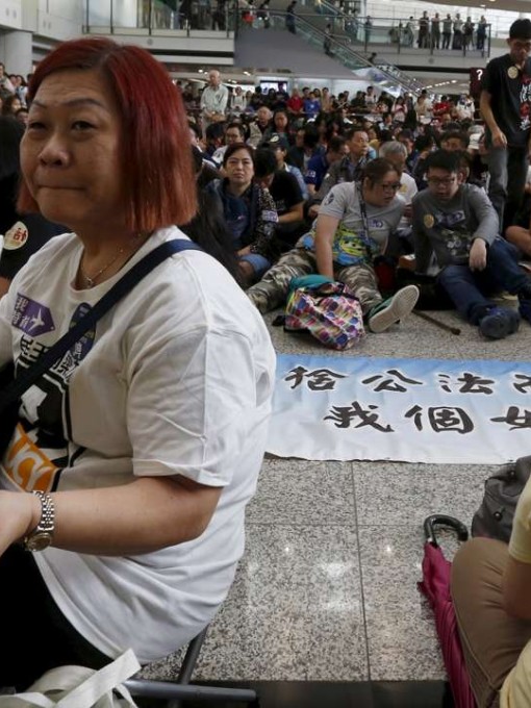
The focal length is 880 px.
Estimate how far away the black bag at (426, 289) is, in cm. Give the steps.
Opposite edges: (397, 270), (454, 308)
Physical size ≈ 42.5 cm
Size in the image = √((454 - 397)² + (308 - 270)²) = 69 px
Distance = focal length · physical size / size in the image = 880 · 42.5 / 69 = 542.0 cm
